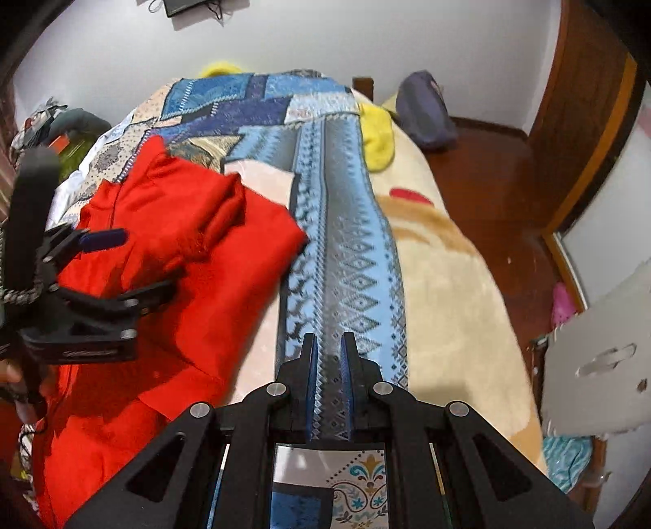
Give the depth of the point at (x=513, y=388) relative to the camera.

In this image, the depth of the point at (x=513, y=388) is roughly 166 millimetres.

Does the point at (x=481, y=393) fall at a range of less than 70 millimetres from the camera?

no

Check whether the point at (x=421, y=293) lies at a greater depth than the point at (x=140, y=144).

no

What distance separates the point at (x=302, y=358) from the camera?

From the lens, the point at (x=302, y=358) is about 96 millimetres away.

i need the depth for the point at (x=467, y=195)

In this image, the depth of the point at (x=467, y=195) is roughly 1008 millimetres.

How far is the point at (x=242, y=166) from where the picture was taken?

The z-distance from the camera to the point at (x=242, y=166) is 257 millimetres.

